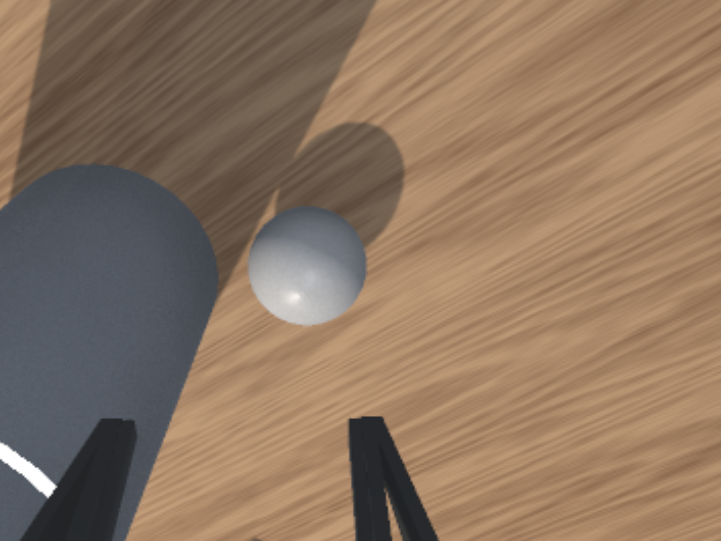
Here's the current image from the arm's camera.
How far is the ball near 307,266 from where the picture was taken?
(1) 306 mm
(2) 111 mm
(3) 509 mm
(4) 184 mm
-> (4)
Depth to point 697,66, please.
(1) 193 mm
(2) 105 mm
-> (1)
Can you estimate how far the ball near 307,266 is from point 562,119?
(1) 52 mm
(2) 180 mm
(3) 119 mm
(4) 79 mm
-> (4)
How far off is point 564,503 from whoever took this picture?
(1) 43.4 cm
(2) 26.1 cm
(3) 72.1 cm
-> (2)
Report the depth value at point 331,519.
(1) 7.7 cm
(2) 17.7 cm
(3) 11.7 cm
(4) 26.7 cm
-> (4)
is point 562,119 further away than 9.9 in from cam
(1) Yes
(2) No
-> (2)
